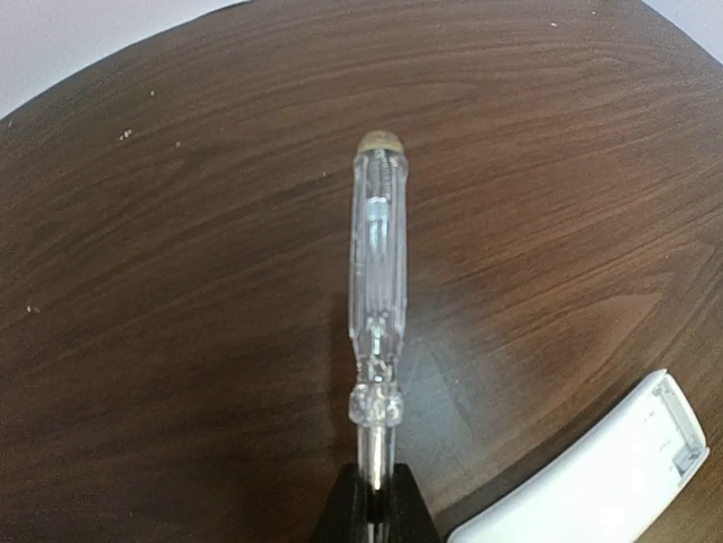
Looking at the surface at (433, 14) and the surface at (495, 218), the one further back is the surface at (433, 14).
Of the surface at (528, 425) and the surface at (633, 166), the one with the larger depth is the surface at (633, 166).
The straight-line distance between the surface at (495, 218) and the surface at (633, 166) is 5.1 in.
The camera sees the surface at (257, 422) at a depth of 5.8 in.
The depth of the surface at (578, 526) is 4.4 in.
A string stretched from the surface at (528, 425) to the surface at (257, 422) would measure 4.6 in.
